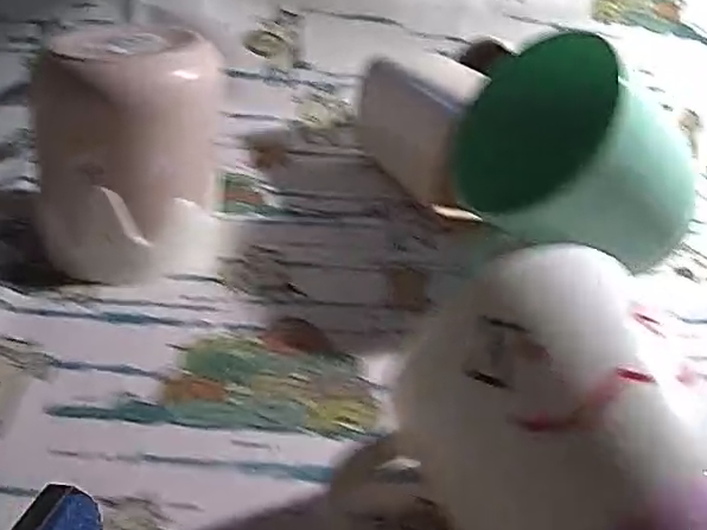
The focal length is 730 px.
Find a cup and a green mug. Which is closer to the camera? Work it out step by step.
Cup: at (561, 434), depth ~ 15.0 cm
Green mug: at (600, 193), depth ~ 26.1 cm
Comparison: 15.0 < 26.1
Answer: cup
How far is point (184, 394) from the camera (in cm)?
23.6
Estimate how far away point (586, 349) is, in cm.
16.0
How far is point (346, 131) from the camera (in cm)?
46.0
